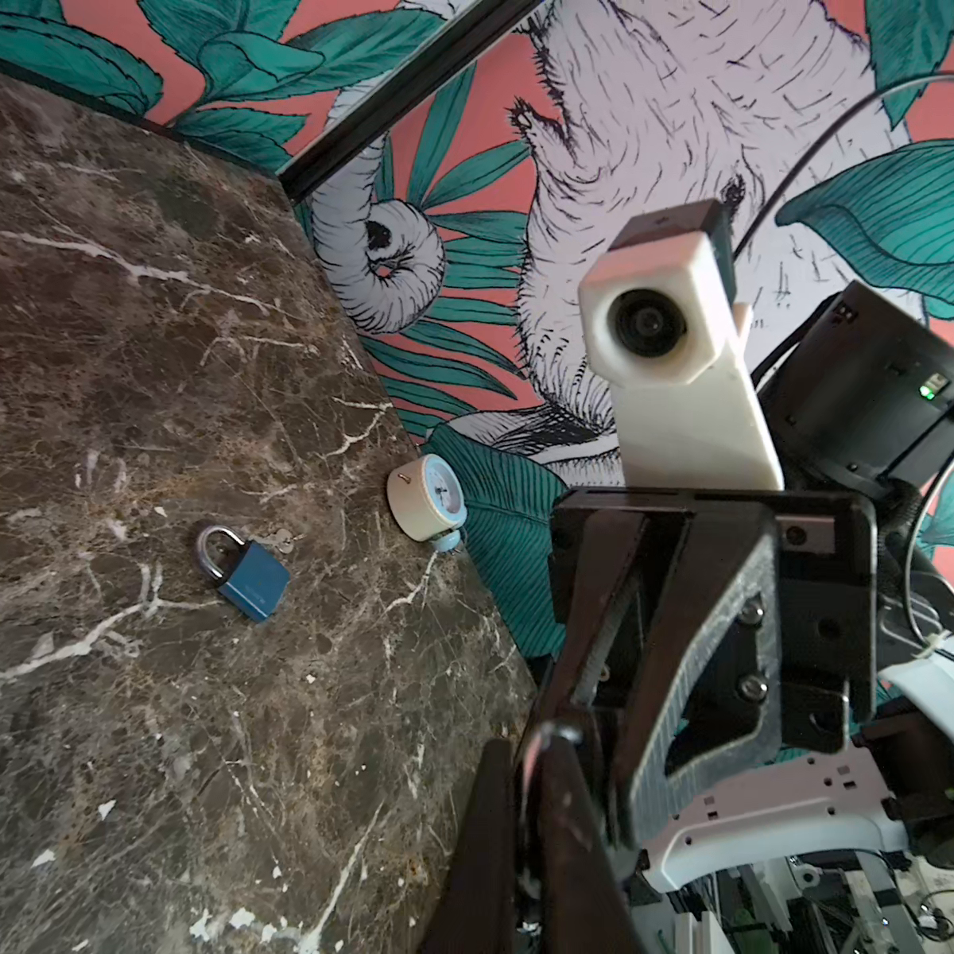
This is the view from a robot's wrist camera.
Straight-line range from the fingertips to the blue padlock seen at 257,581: 35.4 cm.
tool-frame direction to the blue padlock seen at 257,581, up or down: Down.
